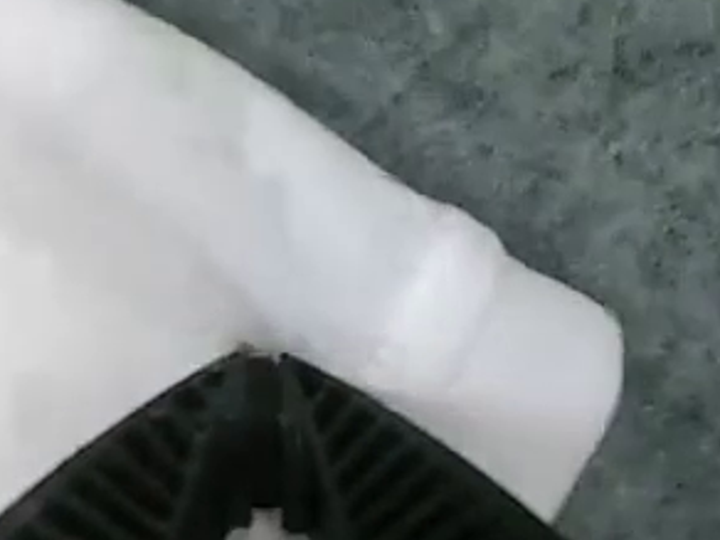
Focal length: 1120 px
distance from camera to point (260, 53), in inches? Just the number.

4.7

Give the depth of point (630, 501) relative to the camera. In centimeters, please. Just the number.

14.3

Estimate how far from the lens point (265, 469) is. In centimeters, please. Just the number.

12.4

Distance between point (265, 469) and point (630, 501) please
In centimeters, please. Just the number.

4.9

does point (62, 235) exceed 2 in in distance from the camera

Yes.

